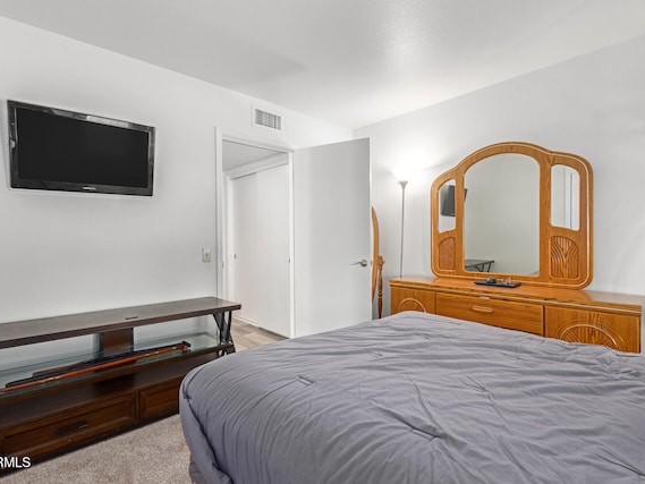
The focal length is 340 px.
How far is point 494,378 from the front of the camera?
123 cm

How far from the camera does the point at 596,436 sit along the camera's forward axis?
88 cm

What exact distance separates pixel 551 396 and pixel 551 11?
2219mm

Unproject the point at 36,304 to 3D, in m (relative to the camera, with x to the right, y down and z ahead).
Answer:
(-1.81, 0.39, 2.11)

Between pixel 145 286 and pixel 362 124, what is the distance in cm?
302

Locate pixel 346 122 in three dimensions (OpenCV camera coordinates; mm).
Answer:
(284, -1443, 4151)

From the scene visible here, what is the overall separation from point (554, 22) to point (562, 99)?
0.75 metres

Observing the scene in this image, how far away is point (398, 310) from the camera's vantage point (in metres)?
3.29

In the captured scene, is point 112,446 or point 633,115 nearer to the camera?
point 112,446

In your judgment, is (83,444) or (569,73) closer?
(83,444)

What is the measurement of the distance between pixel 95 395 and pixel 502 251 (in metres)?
3.30

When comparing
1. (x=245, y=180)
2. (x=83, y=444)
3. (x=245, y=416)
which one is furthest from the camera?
(x=245, y=180)

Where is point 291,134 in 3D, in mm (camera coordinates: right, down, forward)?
(-332, -1155, 3656)

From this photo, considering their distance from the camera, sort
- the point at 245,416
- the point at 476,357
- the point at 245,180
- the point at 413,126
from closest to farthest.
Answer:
1. the point at 245,416
2. the point at 476,357
3. the point at 413,126
4. the point at 245,180

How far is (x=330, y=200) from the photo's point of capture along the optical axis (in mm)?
3519

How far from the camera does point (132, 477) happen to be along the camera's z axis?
173 cm

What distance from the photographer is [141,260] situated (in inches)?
100

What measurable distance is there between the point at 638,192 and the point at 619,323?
98cm

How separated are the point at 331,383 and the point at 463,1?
2.18 meters

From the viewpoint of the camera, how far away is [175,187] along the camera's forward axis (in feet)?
9.01

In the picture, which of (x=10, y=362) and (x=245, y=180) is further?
(x=245, y=180)

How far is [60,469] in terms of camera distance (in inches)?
69.6

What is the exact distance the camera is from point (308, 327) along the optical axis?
12.1 ft
